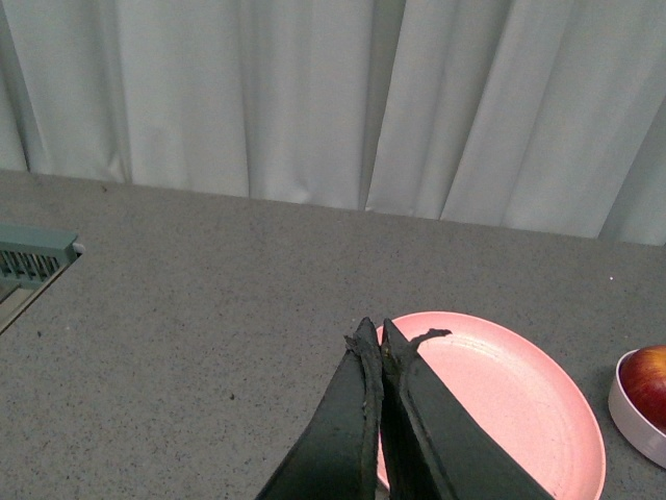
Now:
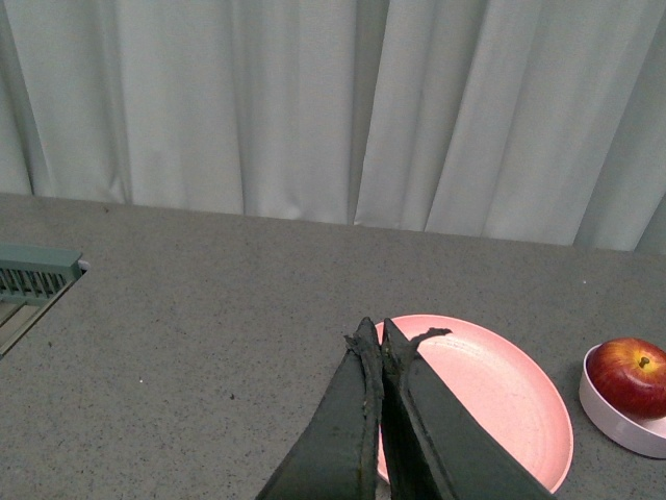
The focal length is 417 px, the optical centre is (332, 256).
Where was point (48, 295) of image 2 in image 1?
[42, 278]
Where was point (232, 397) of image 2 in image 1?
[232, 397]
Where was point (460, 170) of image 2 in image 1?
[481, 155]
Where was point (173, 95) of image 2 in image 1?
[175, 67]
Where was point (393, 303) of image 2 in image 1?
[407, 297]
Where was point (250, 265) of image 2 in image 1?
[254, 252]
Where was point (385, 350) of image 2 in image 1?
on the gripper
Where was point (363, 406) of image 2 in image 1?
on the gripper
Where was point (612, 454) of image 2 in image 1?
[646, 473]
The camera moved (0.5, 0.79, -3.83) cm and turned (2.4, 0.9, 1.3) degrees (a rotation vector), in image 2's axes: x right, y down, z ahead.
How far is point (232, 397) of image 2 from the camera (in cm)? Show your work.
In image 1: (232, 397)
Lens distortion: small
Corrected for the turn = (232, 397) rotated by (-2.4, -0.9, -1.3) degrees = (227, 420)
Disparity in y = 420 - 397 = 23 px
Pixels from centre = 420 - 256 = 164 px
Depth = (focal length * move down - pixels from centre * move ahead) / disparity = (417 * 0.79 - 164 * (-3.83)) / 23 = (329.43 - (-628.12)) / 23 = 957.55 / 23 = 41.6 cm
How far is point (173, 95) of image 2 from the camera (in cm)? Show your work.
In image 1: (175, 67)
Lens distortion: small
Corrected for the turn = (175, 67) rotated by (-2.4, -0.9, -1.3) degrees = (166, 90)
Disparity in x = 166 - 173 = -7 px, too small to triangulate
Estimated depth ≈ 63.8 cm
